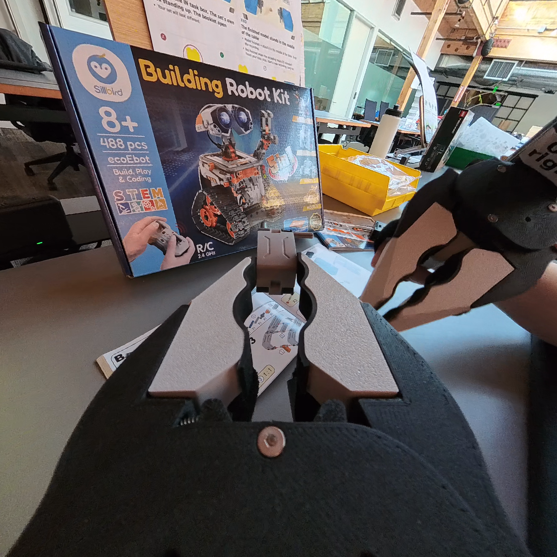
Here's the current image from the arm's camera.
Tell me the distance from the camera to the surface at [409, 260].
Approximately 151 mm.
Is the surface at [256, 325] set back farther from the camera than the surface at [243, 443]? Yes or no?
Yes.
Distance from camera: which is greater, the surface at [461, 187] or the surface at [305, 211]?
The surface at [305, 211].
How far away does the surface at [53, 49] sit from the point where this was shot?
Approximately 198 mm.
